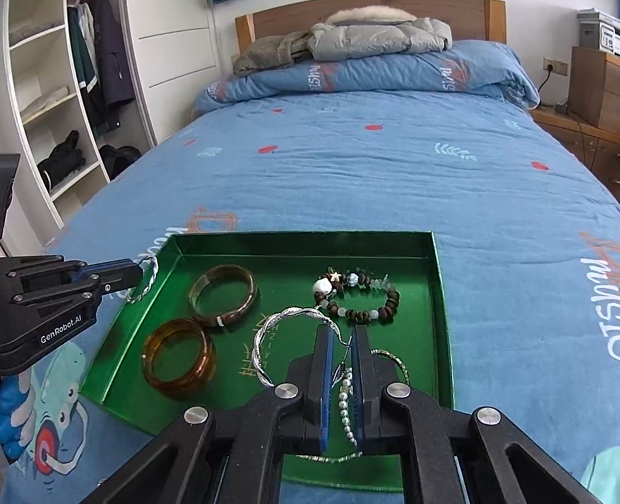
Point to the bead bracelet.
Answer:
[359,296]

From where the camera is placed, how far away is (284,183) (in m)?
0.463

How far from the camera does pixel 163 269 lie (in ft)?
1.050

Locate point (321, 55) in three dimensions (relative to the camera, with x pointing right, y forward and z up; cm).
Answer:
(2.7, 103.2, 82.3)

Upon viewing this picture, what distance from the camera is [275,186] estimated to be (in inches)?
18.15

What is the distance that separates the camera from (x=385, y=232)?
273mm

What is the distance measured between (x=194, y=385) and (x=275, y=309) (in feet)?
0.334

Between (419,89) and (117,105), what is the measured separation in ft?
4.869

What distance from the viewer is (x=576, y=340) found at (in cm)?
16.8

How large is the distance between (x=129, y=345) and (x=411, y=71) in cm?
122.3

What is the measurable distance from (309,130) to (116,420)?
687 mm

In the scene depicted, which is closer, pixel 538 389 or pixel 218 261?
pixel 538 389

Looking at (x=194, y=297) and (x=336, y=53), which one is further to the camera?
(x=336, y=53)

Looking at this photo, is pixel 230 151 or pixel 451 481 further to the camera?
pixel 230 151

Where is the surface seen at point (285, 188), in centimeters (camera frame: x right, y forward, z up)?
(-4.0, 45.0, 9.8)

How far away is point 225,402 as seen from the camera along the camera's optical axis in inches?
7.92

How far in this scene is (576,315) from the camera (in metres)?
0.186

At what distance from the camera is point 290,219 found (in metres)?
0.380
